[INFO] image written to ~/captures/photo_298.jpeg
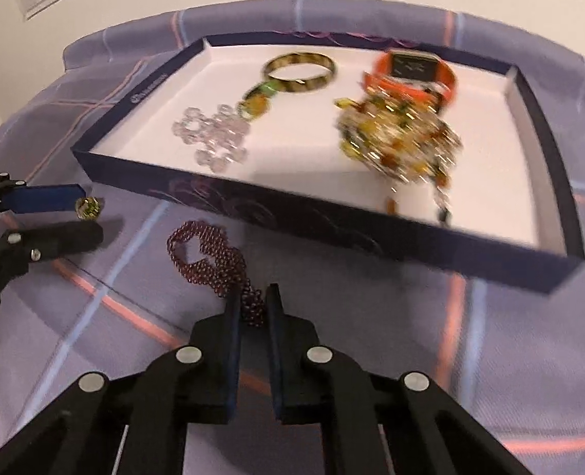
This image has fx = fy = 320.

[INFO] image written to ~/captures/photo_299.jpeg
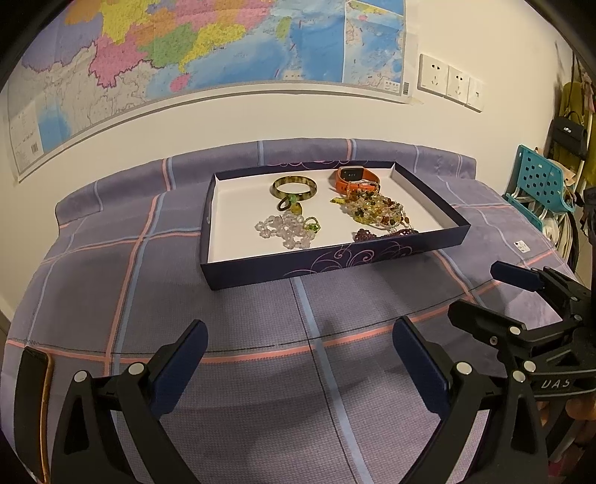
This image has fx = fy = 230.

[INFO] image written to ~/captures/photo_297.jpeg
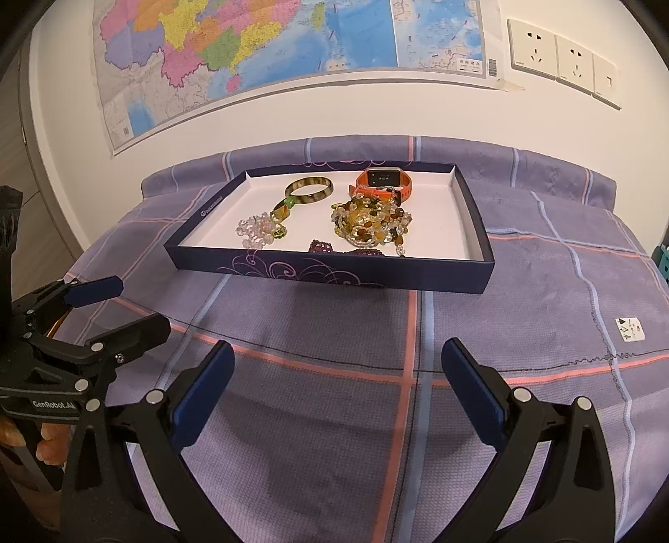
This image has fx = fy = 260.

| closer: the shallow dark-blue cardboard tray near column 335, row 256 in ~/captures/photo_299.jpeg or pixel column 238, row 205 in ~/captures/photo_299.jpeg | the shallow dark-blue cardboard tray near column 335, row 256 in ~/captures/photo_299.jpeg |
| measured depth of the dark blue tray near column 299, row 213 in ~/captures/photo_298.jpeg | 13.5 centimeters |
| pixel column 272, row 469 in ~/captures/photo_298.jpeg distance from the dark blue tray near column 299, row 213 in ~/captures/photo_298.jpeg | 10.5 centimeters |
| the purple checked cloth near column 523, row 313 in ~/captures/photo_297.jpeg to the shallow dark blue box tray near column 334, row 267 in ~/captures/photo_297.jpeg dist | 14.6 centimeters |
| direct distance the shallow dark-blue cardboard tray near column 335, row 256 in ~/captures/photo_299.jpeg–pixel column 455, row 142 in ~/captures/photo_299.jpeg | 54.2 centimeters |
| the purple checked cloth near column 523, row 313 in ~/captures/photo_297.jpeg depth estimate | 15.0 centimeters |
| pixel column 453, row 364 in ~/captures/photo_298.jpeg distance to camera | 10.8 centimeters |
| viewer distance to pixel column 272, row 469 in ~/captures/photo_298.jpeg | 9.3 centimeters |
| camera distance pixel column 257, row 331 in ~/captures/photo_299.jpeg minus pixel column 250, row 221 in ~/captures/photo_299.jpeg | -9.6 centimeters |
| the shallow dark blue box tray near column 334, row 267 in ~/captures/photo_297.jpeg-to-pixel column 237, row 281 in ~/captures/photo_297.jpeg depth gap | 3.1 centimeters |
